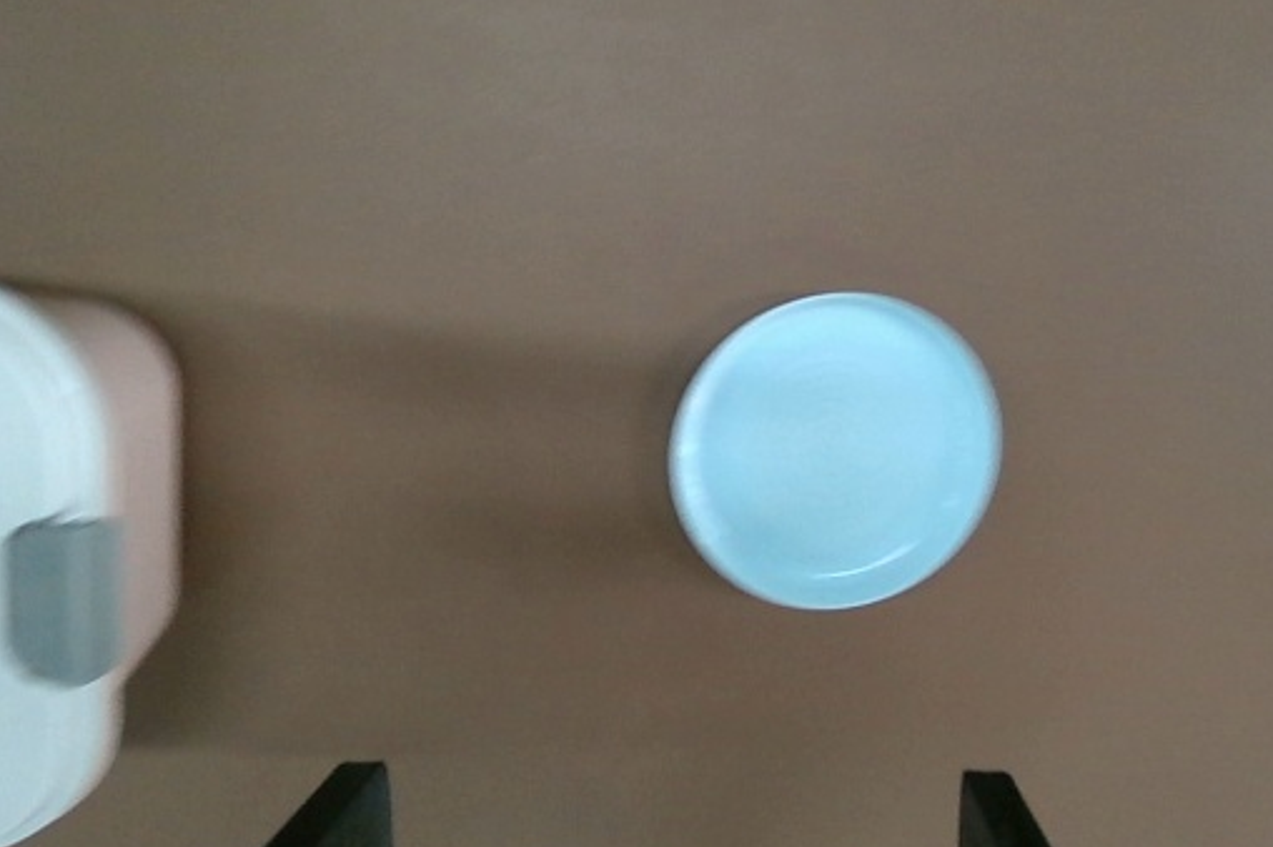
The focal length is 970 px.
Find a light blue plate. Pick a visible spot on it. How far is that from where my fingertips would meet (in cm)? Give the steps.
Where the fingertips would meet: pixel (684, 793), depth ≈ 16.4 cm
Light blue plate: pixel (833, 442), depth ≈ 56.3 cm
Forward = object depth - fingertip depth = 56.3 - 16.4 = 39.9 cm
Right of the fingertips ≈ 6.0 cm
Down from the fingertips ≈ -5.9 cm
Straight-line distance = √(forward² + right² + down²) = √(39.9² + 6.0² + (-5.9)²) = 40.8 cm
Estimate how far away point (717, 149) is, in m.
0.516
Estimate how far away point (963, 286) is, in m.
0.554
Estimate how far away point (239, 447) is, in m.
0.518
